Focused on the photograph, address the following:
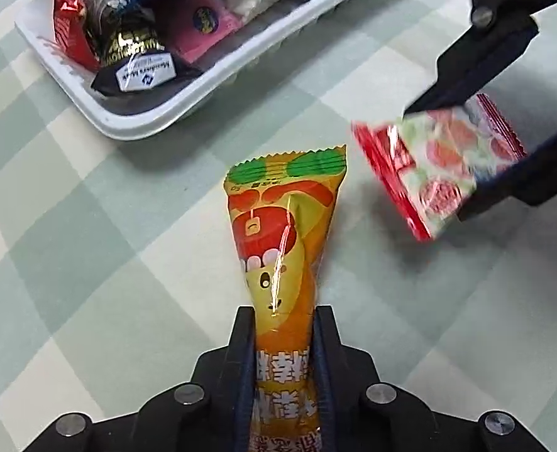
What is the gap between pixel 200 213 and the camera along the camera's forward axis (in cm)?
17.5

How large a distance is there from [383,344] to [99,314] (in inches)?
4.79

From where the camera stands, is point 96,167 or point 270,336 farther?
point 96,167

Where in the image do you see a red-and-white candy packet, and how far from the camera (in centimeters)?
[441,159], 13.2 centimeters

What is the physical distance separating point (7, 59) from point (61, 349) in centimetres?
24.1

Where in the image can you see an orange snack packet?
[278,251]

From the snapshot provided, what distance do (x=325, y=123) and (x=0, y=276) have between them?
187 millimetres

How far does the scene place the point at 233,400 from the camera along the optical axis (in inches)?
3.03

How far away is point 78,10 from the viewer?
7.65 inches

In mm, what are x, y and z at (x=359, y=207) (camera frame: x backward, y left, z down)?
(-170, -36, -8)

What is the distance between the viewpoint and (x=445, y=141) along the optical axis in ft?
0.441

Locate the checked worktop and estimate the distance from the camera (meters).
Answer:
(56, 221), 0.176 meters

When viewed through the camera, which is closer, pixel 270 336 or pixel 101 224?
pixel 270 336

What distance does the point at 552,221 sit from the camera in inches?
6.17

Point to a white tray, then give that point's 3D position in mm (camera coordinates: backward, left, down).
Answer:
(249, 51), at (-170, 14, -82)

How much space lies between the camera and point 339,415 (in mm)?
73

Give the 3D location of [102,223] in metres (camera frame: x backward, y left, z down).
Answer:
(-0.175, 0.086, -0.001)

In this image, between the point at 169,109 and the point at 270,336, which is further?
the point at 169,109

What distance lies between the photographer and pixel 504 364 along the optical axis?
135 mm

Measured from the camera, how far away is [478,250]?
15.6 centimetres

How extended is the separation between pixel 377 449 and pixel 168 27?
223mm
